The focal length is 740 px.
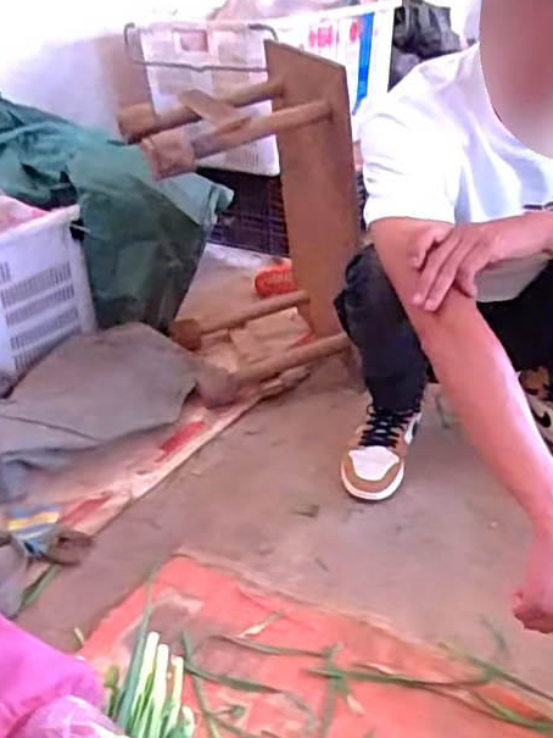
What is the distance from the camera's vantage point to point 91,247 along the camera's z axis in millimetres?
1399

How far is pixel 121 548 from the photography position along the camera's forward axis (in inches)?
43.81

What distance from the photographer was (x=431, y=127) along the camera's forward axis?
0.938 m

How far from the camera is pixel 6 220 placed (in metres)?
1.315

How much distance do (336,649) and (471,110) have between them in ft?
2.271

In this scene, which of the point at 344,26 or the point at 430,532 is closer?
the point at 430,532

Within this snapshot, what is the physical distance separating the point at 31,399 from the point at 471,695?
2.611 ft

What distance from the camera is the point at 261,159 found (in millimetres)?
1658

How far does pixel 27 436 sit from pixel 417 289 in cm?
66.4

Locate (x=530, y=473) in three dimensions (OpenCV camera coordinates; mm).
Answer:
(263, 109, 762)

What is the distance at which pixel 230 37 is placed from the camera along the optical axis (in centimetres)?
153.7

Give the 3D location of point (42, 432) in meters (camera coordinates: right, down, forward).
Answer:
(-0.370, 0.101, 1.171)

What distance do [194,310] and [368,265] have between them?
2.695ft

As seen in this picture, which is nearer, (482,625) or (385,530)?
(482,625)

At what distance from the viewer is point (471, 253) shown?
827 millimetres

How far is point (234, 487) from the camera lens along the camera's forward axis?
1.230 m

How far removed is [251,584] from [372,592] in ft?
0.549

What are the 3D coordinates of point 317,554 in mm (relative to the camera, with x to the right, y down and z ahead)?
(60, 273, 1076)

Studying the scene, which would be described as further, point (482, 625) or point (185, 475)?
point (185, 475)

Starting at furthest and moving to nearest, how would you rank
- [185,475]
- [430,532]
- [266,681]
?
[185,475], [430,532], [266,681]

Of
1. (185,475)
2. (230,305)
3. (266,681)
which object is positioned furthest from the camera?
(230,305)

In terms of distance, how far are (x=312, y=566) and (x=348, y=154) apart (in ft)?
2.184

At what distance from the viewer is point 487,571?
106.0 cm
